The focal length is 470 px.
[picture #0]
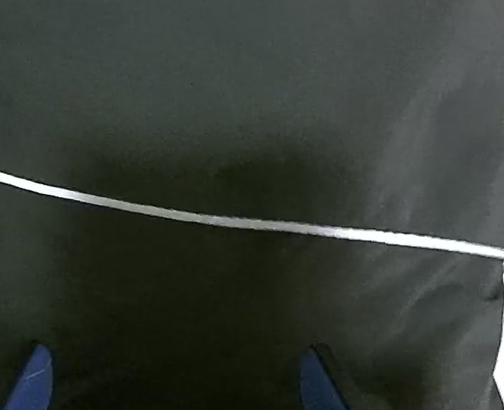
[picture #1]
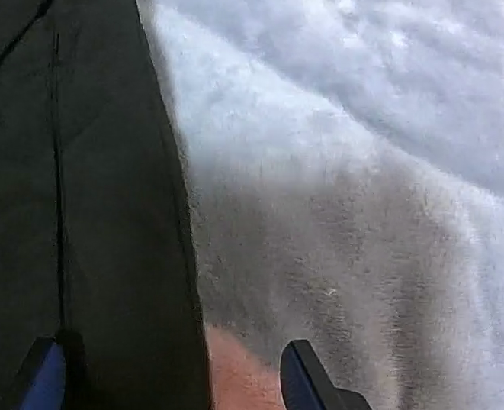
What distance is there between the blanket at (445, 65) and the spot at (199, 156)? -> 110 millimetres
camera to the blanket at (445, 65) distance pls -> 180 millimetres
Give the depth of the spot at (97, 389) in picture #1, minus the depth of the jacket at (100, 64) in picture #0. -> -39 millimetres
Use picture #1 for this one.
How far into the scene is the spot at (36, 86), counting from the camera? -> 154 millimetres
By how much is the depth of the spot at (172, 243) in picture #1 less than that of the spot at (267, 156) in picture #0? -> 23 millimetres
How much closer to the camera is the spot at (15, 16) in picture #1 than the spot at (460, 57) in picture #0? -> 38 millimetres
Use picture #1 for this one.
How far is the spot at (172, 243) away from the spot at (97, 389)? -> 51 millimetres
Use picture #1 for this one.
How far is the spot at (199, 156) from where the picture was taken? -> 167 millimetres
